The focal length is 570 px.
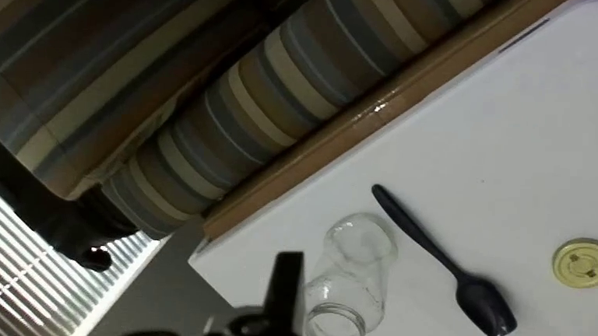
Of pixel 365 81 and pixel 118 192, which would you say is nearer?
pixel 365 81

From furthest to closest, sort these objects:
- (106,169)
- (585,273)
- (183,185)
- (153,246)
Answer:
1. (153,246)
2. (183,185)
3. (106,169)
4. (585,273)

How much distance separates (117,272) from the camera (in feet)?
4.16

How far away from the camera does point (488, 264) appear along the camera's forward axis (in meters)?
0.68

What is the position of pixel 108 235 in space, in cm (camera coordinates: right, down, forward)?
(-35.8, 13.0, 112.3)

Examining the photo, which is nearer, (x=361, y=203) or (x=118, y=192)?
(x=361, y=203)

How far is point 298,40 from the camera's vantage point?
0.67m

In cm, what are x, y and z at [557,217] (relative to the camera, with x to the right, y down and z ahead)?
(29.4, 5.6, 62.4)

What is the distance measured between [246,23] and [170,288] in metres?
0.73

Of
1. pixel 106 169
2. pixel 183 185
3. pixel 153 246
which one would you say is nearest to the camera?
pixel 106 169

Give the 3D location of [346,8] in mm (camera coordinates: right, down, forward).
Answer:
(54, -174, 637)

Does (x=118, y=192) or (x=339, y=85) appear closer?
(x=339, y=85)

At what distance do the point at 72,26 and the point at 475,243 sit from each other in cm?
52.5

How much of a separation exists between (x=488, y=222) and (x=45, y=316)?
0.83 metres

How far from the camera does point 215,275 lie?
814mm

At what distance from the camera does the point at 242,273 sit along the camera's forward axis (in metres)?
0.80

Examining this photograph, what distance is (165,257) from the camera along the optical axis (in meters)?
1.36

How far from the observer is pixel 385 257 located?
2.143 ft

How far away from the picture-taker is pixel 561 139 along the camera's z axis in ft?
1.91

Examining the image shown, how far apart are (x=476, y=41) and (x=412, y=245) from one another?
256 millimetres

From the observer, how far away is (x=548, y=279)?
0.66 m

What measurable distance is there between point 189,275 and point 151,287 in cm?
11.5

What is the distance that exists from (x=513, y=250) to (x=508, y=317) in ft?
0.28
